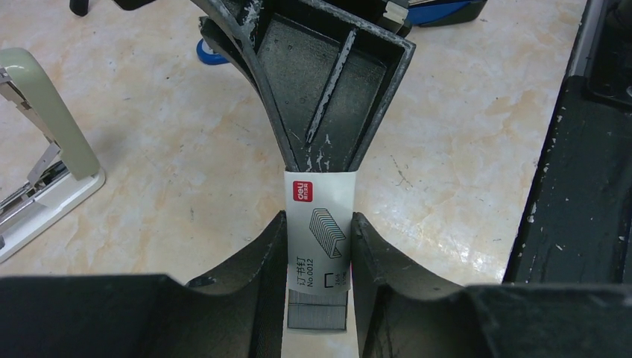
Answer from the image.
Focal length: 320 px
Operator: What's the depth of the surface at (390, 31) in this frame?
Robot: about 13.3 centimeters
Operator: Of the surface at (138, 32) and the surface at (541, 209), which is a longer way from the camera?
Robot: the surface at (138, 32)
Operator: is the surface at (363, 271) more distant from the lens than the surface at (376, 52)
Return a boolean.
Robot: false
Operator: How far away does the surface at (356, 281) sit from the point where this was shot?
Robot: about 11.6 centimeters
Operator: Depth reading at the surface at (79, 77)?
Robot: about 32.6 centimeters
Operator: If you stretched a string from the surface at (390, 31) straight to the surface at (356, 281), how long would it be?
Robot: about 10.0 centimeters
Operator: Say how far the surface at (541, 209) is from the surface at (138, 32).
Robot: about 42.3 centimeters
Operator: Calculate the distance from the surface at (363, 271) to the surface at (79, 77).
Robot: about 37.0 centimeters
